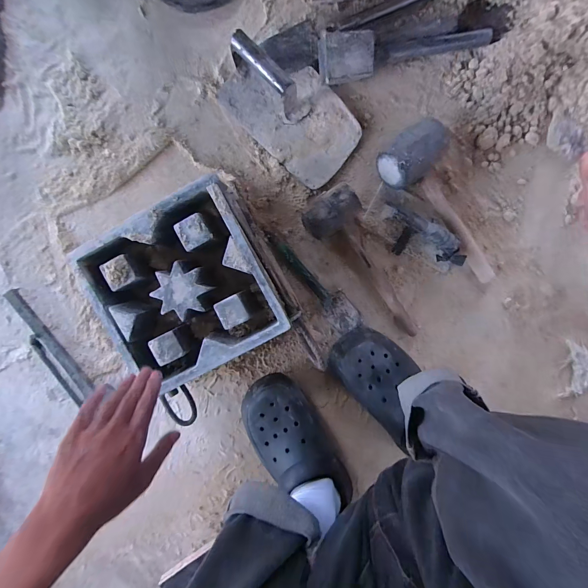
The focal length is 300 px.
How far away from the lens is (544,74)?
0.474m

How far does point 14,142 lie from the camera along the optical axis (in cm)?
52.4

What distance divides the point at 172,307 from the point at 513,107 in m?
0.612

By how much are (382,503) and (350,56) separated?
2.008 ft

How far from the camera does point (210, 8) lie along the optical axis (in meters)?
0.486

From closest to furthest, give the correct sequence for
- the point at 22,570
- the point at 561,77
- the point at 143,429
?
the point at 22,570 → the point at 143,429 → the point at 561,77

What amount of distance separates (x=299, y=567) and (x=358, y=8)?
782 mm

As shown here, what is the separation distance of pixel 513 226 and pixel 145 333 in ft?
2.087

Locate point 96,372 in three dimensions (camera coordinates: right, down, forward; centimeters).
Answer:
(-36.1, 14.3, 55.1)

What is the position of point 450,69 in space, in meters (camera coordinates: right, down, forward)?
(0.251, -0.360, 0.486)

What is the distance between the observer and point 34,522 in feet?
0.843

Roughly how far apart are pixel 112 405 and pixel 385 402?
37.4 centimetres

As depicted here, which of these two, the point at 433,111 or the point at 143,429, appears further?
the point at 433,111

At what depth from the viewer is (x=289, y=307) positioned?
46.0cm

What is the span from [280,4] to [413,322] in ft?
1.880

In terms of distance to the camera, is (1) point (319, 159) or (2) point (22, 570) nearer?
(2) point (22, 570)

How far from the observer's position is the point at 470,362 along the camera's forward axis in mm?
572

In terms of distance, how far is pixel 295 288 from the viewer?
0.521 metres

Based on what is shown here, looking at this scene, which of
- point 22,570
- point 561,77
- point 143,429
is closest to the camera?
point 22,570

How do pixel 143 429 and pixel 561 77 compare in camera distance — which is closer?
pixel 143 429

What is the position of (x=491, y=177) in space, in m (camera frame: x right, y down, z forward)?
(0.340, -0.200, 0.520)

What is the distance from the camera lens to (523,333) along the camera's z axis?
56.4 centimetres

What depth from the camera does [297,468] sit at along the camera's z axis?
0.458 m
